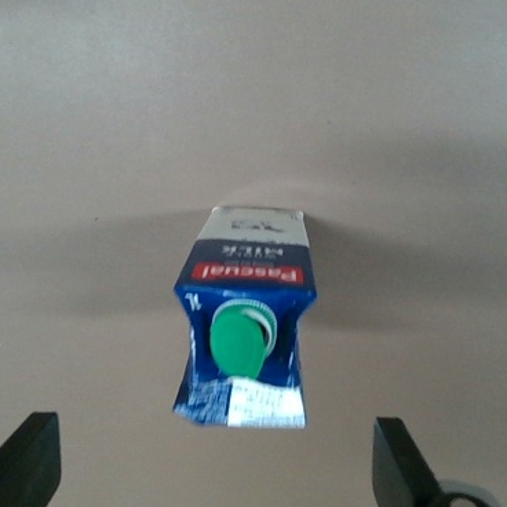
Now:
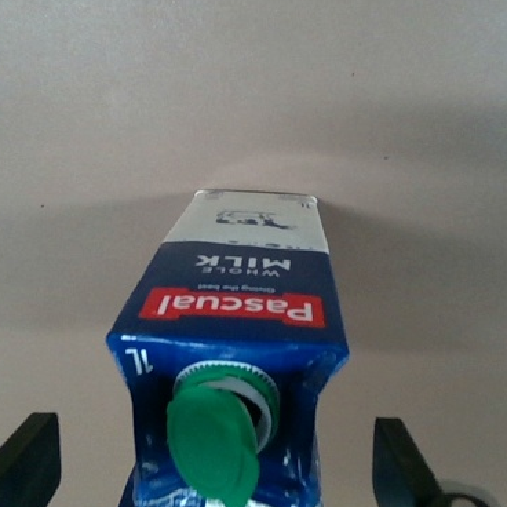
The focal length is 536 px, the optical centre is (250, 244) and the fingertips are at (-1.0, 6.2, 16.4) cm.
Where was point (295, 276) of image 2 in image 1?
[286, 258]
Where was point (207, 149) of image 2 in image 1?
[222, 177]
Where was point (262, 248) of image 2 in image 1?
[264, 243]
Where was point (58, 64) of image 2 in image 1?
[112, 114]
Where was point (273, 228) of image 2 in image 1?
[271, 231]
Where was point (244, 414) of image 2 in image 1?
[256, 328]
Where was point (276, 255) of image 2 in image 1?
[273, 247]
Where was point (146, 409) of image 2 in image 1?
[198, 330]
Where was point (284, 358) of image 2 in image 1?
[279, 300]
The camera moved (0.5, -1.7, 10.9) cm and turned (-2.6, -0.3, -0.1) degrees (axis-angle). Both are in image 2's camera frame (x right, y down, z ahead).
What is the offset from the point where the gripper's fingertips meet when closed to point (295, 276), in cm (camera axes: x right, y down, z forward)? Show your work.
Match in image 1: (286, 258)
Lens distortion: small
Corrected for the turn = (286, 258) rotated by (2.6, 0.3, 0.1) degrees = (289, 234)
Shift in y = 234 - 276 = -42 px
Pixels from centre = 234 - 244 = -10 px
Depth = (focal length * move down - pixels from centre * move ahead) / shift = (536 * (-1.7) - (-10) * 10.9) / (-42) = (-911.2 - (-109)) / (-42) = -802.2 / (-42) = 19.1 cm
Right of the camera = (x - centre x) * depth / focal length = (295 - 250) * 19.1 / 536 = 1.6 cm
Down from the camera = (y - centre y) * depth / focal length = (276 - 244) * 19.1 / 536 = 1.1 cm
From the fingertips = (right, down, depth) - fingertips = (1.6, 1.1, 19.1) - (-1.0, 6.2, 16.4) = (2.6, -5.1, 2.7) cm
Between the fingers? no
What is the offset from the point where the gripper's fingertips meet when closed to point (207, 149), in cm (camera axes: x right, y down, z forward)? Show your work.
Match in image 1: (222, 177)
Lens distortion: small, but the point shifts too little to triangulate reliably
Estimated depth ≈ 32.6 cm
Right of the camera = (x - centre x) * depth / focal length = (207 - 250) * 32.6 / 536 = -2.6 cm
Down from the camera = (y - centre y) * depth / focal length = (149 - 244) * 32.6 / 536 = -5.8 cm
From the fingertips = (right, down, depth) - fingertips = (-2.6, -5.8, 32.6) - (-1.0, 6.2, 16.4) = (-1.6, -12.0, 16.2) cm
Between the fingers? no
